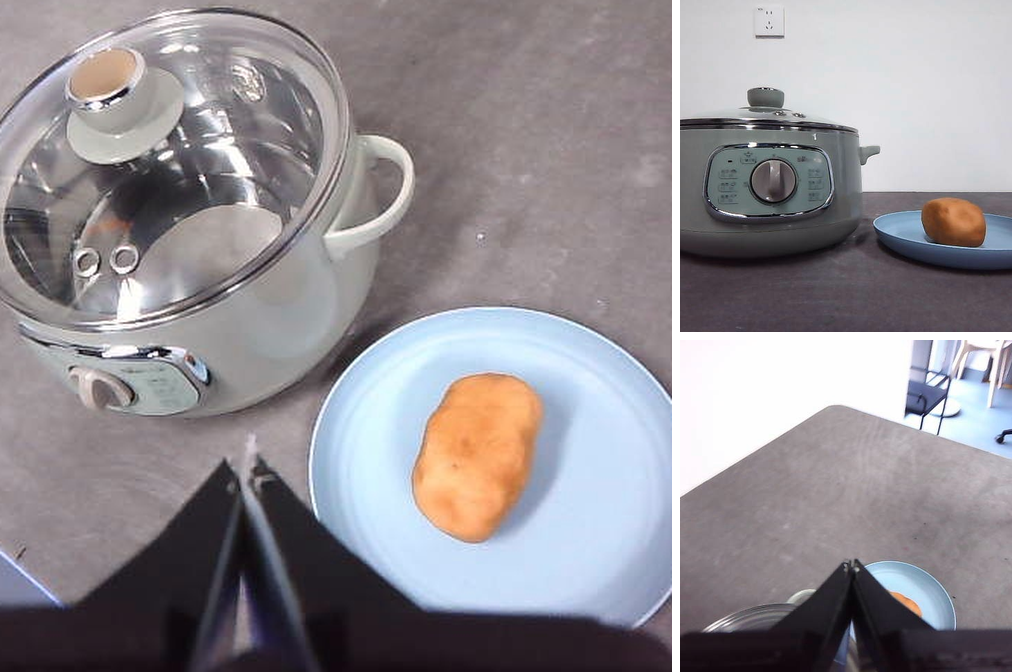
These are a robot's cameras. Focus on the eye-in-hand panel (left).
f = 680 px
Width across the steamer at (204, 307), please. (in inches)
9.1
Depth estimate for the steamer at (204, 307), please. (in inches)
13.7
